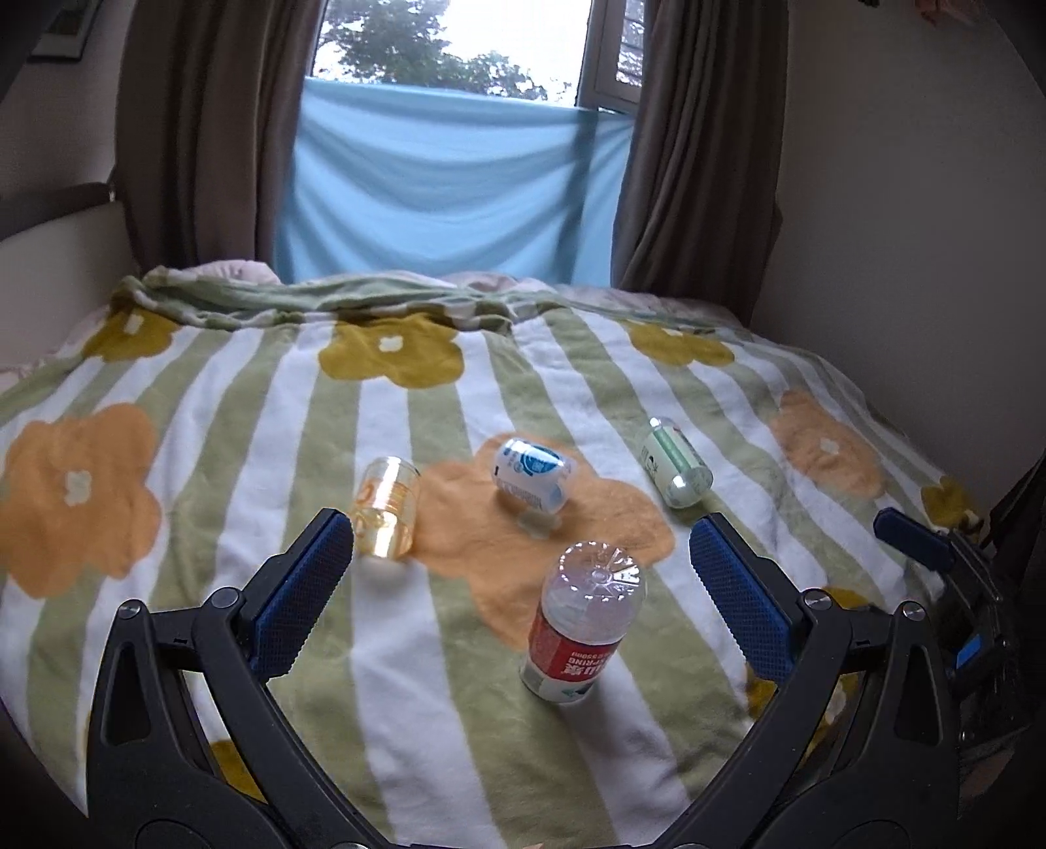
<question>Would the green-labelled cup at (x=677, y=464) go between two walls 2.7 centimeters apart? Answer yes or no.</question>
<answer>No.</answer>
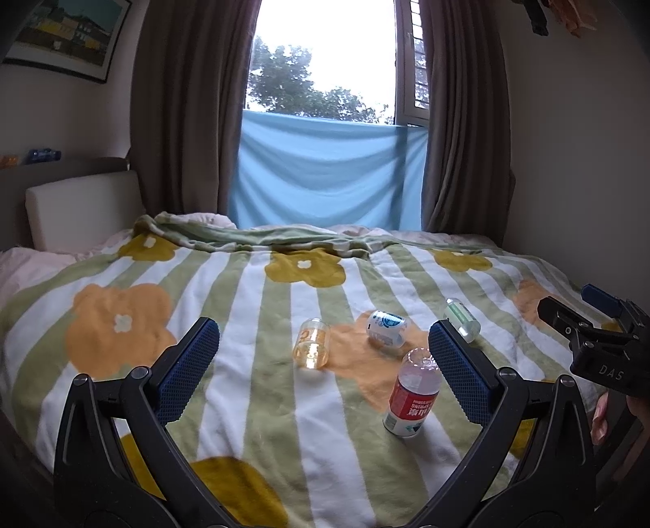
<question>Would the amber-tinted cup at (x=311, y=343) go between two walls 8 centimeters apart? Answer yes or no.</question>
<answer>Yes.</answer>
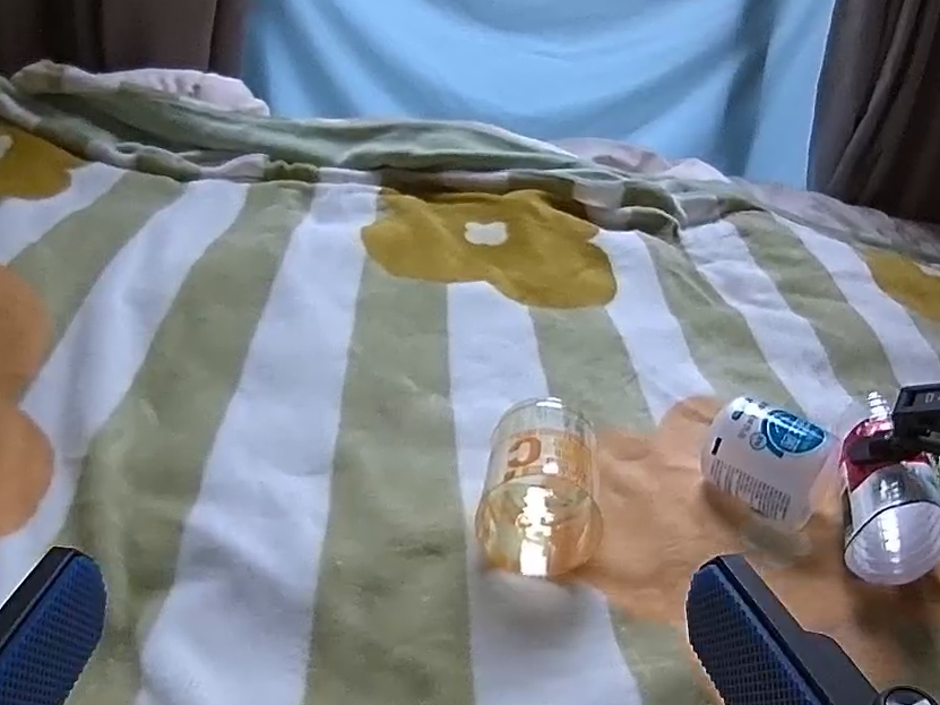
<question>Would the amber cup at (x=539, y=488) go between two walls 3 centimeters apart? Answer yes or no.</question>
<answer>No.</answer>
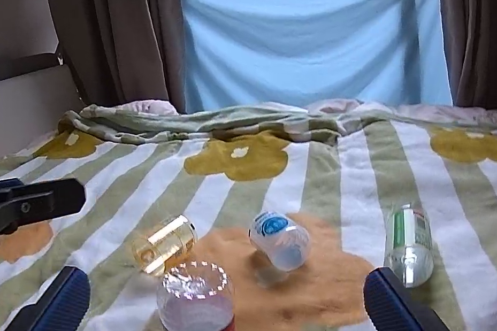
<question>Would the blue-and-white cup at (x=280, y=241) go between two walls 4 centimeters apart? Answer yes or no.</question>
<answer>No.</answer>
